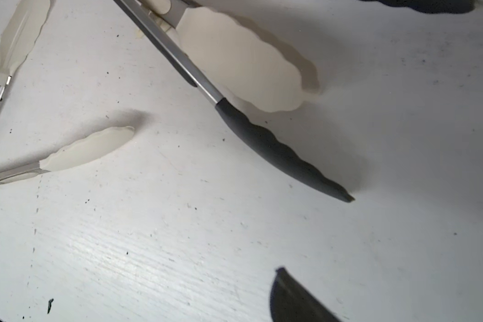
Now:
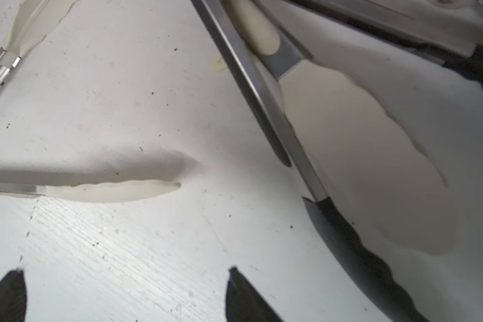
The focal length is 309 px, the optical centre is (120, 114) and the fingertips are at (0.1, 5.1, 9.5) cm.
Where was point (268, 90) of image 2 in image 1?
[168, 37]
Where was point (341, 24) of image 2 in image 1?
out of view
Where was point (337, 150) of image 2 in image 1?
[219, 61]
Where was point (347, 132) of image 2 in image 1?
[221, 46]
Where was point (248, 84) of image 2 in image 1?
[154, 38]
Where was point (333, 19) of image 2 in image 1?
out of view
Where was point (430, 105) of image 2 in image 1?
[298, 17]
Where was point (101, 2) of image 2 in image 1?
[61, 19]
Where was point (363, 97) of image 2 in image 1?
[222, 17]
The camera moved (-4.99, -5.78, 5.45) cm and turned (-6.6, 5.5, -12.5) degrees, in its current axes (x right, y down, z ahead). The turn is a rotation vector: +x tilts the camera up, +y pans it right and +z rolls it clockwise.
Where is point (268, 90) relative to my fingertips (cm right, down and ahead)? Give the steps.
Match in image 1: (168, 37)
Lens distortion: small
With the camera's turn undone = (168, 37) rotated by (6.6, -5.5, 12.5) degrees = (159, 9)
Parallax in x = 159 - 268 = -109 px
Pixels from centre = 159 - 120 = 39 px
Depth = (focal length * move right - pixels from centre * move ahead) / parallax = (309 * (-4.99) - 39 * 5.45) / (-109) = (-1541.91 - 212.55) / (-109) = -1754.46 / (-109) = 16.1 cm
Right of the camera = (x - centre x) * depth / focal length = (268 - 120) * 16.1 / 309 = 7.7 cm
Down from the camera = (y - centre y) * depth / focal length = (90 - 114) * 16.1 / 309 = -1.3 cm
From the fingertips = (right, down, depth) - fingertips = (7.7, -1.3, 16.1) - (0.1, 5.1, 9.5) = (7.6, -6.4, 6.6) cm
Would the fingertips close on that exact spot? no
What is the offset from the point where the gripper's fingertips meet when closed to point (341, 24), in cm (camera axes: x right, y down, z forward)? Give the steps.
Match in image 1: out of view, so can't triangulate
Depth ≈ 18.3 cm
Right of the camera ≈ 13.1 cm
Down from the camera ≈ -5.0 cm
From the fingertips = (right, down, depth) - fingertips = (13.1, -5.0, 18.3) - (0.1, 5.1, 9.5) = (13.0, -10.1, 8.8) cm
Would the fingertips close on that exact spot? no
